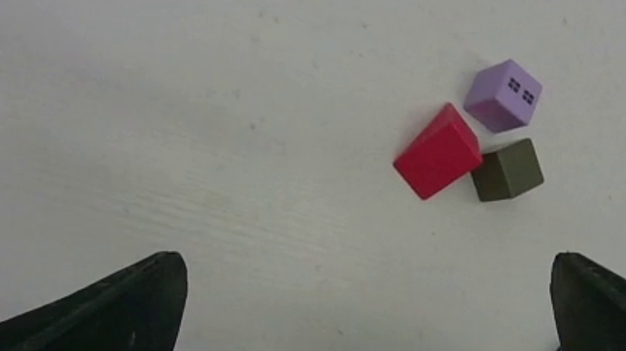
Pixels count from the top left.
### If y coordinates were measured upward from the bottom edge of the photo, which of the purple house block @ (505,92) or the red block @ (442,155) would have the smaller y?
the red block

### Suppose the right side of the image were blacked out. Would the purple house block @ (505,92) be hidden?
yes

